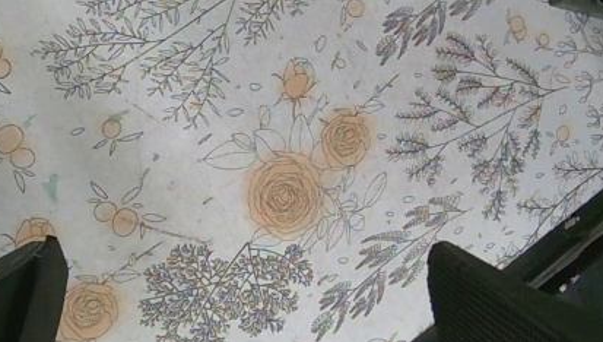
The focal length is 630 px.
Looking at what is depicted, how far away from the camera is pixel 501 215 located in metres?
0.36

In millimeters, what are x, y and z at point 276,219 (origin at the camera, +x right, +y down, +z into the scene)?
(-13, 24, 305)

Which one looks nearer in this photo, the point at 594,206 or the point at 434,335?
the point at 434,335

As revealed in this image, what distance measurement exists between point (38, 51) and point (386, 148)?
0.568 feet

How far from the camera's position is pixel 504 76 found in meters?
0.35

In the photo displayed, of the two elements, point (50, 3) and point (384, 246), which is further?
point (384, 246)

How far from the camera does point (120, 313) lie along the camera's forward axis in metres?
0.28

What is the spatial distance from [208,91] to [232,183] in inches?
1.75

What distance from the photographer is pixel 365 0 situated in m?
0.31

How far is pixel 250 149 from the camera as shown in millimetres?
297

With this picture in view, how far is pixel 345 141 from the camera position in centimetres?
31.6

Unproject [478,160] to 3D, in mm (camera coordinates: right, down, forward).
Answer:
(95, -6, 350)

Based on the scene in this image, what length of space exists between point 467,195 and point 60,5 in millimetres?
228

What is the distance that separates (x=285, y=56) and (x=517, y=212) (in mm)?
164

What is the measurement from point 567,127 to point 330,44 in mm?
156

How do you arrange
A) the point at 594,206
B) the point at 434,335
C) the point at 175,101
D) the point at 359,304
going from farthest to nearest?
the point at 594,206, the point at 434,335, the point at 359,304, the point at 175,101

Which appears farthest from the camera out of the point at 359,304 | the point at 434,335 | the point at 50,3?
the point at 434,335

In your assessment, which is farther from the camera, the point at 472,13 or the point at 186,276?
the point at 472,13

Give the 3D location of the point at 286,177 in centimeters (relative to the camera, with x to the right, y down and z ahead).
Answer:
(-0.8, 0.3, 30.5)

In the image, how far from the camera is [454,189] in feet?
1.13

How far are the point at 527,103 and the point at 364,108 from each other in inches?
4.05

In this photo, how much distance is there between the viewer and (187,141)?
11.18 inches

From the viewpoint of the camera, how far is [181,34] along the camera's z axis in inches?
10.99
